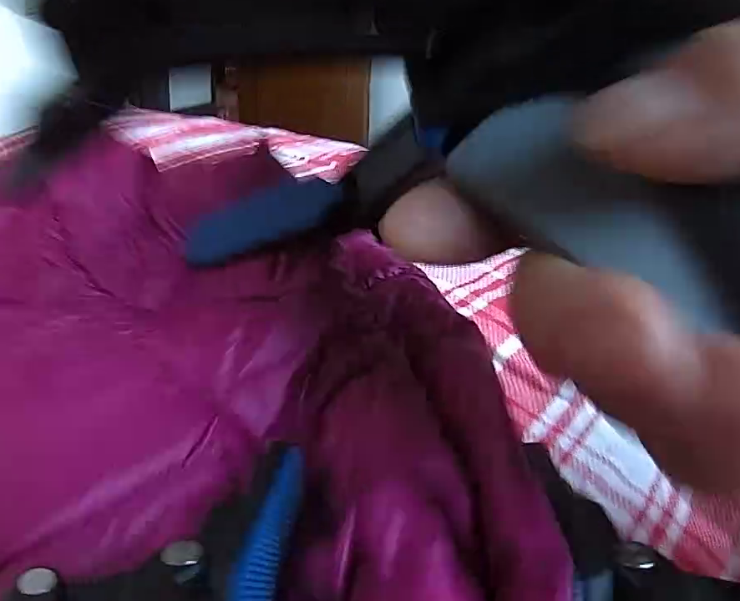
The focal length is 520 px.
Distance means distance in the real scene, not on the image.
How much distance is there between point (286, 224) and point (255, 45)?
88 millimetres

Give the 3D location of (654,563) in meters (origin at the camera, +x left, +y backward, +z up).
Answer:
(-0.050, -0.073, -0.047)

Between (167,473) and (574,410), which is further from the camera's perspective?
(574,410)

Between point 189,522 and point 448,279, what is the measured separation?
266 mm

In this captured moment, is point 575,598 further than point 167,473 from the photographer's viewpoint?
No

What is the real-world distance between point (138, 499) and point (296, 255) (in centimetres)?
9.7

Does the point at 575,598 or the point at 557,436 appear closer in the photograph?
the point at 575,598

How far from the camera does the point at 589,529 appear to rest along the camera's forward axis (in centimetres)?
8.6

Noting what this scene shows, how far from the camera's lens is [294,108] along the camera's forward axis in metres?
2.563

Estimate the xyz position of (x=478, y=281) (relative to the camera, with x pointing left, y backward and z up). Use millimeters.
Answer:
(-75, -348, 13)

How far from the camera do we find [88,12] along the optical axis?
5.9 centimetres

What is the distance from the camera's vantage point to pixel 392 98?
2.281 m

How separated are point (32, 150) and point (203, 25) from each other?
1.94 inches

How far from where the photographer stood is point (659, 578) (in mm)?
68

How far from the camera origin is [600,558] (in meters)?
0.078

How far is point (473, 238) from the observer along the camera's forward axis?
0.319 feet

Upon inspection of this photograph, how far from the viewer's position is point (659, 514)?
0.210m

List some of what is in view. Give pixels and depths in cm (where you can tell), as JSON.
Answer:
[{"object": "brown door", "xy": [308, 93], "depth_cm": 247.3}, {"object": "magenta puffer jacket", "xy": [83, 381]}]
